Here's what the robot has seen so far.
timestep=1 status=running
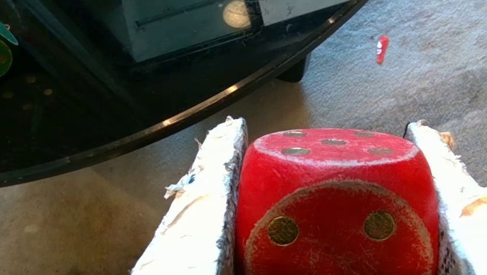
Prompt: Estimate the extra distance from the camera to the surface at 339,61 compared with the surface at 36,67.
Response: 0.444 meters

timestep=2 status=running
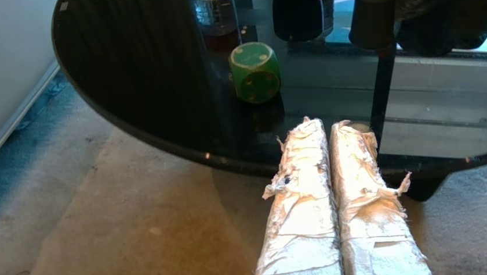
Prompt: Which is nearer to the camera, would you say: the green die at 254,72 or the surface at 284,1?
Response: The green die at 254,72

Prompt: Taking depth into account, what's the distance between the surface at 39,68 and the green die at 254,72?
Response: 0.800 meters

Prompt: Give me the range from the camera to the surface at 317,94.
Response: 0.442 meters

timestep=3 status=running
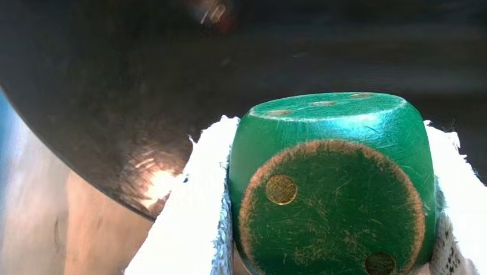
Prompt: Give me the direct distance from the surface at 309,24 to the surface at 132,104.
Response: 0.207 meters

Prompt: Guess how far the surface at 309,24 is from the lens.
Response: 0.398 meters

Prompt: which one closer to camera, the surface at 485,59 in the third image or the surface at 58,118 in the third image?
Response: The surface at 485,59 in the third image

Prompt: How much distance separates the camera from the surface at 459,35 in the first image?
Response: 0.749 meters

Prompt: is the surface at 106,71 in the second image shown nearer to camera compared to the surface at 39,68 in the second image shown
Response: Yes

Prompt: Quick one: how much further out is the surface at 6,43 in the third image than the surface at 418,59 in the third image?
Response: 0.119 meters

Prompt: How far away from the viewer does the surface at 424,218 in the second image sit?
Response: 0.762 meters

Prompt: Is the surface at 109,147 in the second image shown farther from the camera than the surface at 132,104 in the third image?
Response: Yes

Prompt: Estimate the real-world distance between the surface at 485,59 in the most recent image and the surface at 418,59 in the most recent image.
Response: 0.064 meters

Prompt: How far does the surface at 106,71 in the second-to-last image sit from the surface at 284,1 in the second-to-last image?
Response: 0.282 meters

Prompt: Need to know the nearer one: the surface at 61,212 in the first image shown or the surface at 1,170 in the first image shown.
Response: The surface at 1,170 in the first image shown

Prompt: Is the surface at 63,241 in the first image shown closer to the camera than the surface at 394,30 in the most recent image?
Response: No

